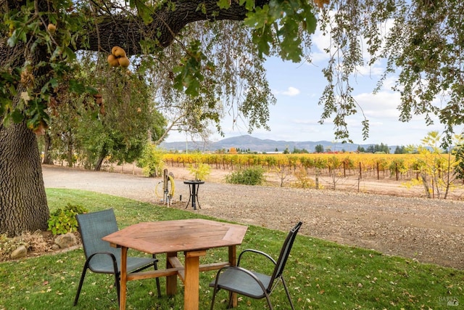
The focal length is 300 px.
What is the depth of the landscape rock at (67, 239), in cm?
489.8
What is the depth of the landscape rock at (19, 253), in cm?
435.5
